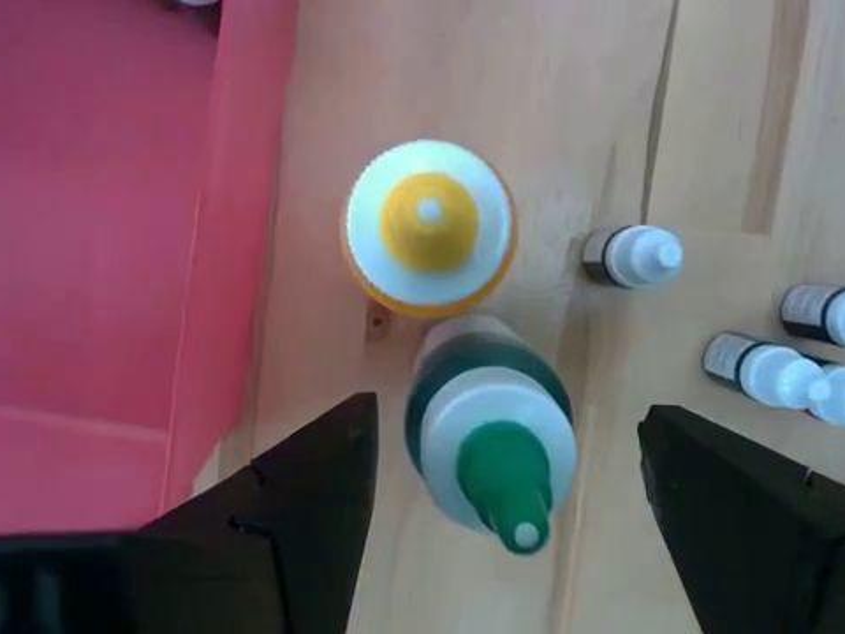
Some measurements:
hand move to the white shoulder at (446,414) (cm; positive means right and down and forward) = [-1.3, -0.8, -1.2]
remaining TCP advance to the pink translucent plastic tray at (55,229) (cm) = 8.1
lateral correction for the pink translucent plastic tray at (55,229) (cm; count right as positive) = -14.0
